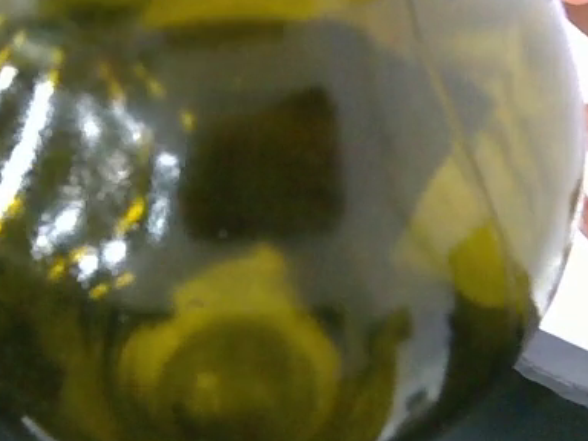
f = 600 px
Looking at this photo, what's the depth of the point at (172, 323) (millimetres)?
about 59mm

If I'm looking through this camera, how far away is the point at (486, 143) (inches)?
about 2.8in

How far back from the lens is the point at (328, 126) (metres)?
about 0.063m

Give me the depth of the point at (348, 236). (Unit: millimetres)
about 64mm

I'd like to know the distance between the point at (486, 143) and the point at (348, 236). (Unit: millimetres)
about 22mm

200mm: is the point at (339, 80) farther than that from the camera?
no

